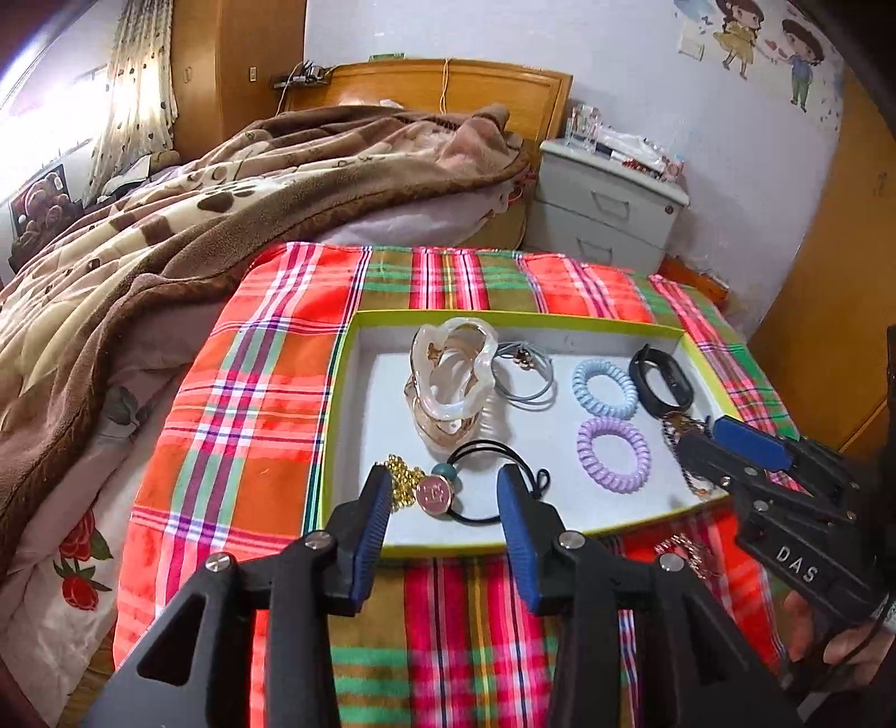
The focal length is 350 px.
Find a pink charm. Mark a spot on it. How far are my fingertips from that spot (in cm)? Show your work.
Where the fingertips would meet: pixel (442, 474), depth ≈ 13.1 cm
Pink charm: pixel (434, 491), depth ≈ 16.4 cm
Ahead = object depth - fingertip depth = 16.4 - 13.1 = 3.3 cm
Right of the fingertips ≈ -0.4 cm
Down from the fingertips ≈ 1.8 cm
Total distance = sqrt(ahead^2 + right^2 + down^2) = sqrt(3.3^2 + (-0.4)^2 + 1.8^2) = 3.8 cm
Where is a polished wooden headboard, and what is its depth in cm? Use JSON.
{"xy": [536, 94], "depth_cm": 84.8}
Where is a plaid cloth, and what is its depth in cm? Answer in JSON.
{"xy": [443, 648], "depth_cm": 12.4}
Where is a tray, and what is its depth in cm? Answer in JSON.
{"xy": [368, 425], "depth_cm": 19.9}
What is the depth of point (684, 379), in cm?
22.7
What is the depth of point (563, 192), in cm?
75.1
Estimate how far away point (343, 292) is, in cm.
27.7
